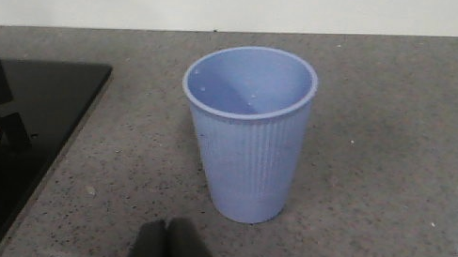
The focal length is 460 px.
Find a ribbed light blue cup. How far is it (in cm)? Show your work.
Position in the image: (249, 95)
Endpoints: (217, 208), (259, 47)
Apparent size = √((259 - 217)² + (208 - 47)²) = 166 px
True size ≈ 11.8 cm
Depth = focal length × true size / apparent size = 460 × 11.8 / 166 = 32.7 cm
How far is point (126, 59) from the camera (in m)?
0.535
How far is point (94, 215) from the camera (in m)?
0.352
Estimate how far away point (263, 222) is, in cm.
33.1
